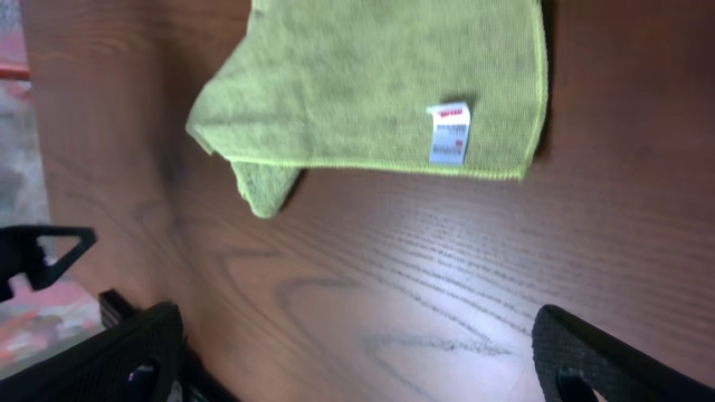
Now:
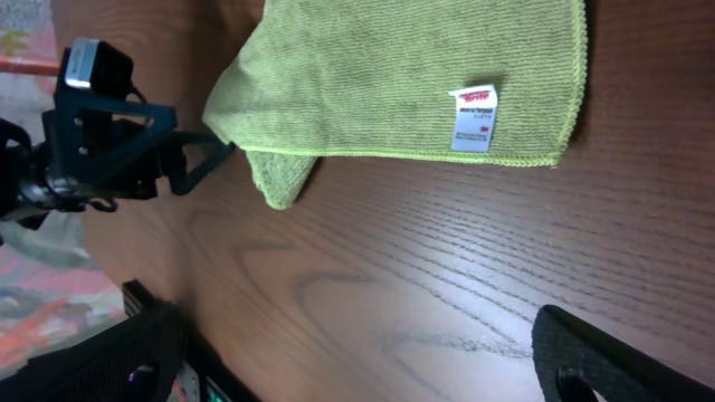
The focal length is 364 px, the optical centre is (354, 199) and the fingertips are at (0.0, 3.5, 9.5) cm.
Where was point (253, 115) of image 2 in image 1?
[238, 127]
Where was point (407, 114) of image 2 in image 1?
[387, 128]
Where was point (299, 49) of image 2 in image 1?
[284, 65]
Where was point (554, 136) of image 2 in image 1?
[521, 151]
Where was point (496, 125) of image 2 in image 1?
[470, 140]
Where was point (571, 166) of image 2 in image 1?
[536, 178]
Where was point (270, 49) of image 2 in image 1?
[255, 64]
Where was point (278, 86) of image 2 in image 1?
[263, 100]
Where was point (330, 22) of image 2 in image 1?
[313, 41]
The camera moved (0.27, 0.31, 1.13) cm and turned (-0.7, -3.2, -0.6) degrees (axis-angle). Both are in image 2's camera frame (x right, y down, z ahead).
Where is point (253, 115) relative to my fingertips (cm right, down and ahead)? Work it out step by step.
In image 1: (238, 127)
Lens distortion: small
With the camera's turn undone = (238, 127) rotated by (0.7, 3.2, 0.6) degrees = (261, 122)
Disparity in x = 261 - 253 = 8 px, too small to triangulate
Estimated depth ~ 28.0 cm
Right of the camera = (x - centre x) * depth / focal length = (253 - 354) * 28.0 / 364 = -7.8 cm
Down from the camera = (y - centre y) * depth / focal length = (115 - 199) * 28.0 / 364 = -6.5 cm
From the fingertips = (right, down, depth) - fingertips = (-7.8, -6.5, 28.0) - (0.0, 3.5, 9.5) = (-7.8, -10.0, 18.5) cm
Would the fingertips close on that exact spot? no
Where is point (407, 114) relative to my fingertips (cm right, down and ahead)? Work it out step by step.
In image 1: (387, 128)
Lens distortion: small
With the camera's turn undone = (387, 128) rotated by (0.7, 3.2, 0.6) degrees = (409, 123)
Disparity in y = 123 - 114 = 9 px, too small to triangulate
Estimated depth ~ 20.8 cm
Right of the camera = (x - centre x) * depth / focal length = (407 - 354) * 20.8 / 364 = 3.0 cm
Down from the camera = (y - centre y) * depth / focal length = (114 - 199) * 20.8 / 364 = -4.9 cm
From the fingertips = (right, down, depth) - fingertips = (3.0, -4.9, 20.8) - (0.0, 3.5, 9.5) = (3.0, -8.4, 11.3) cm
Would the fingertips close on that exact spot? no
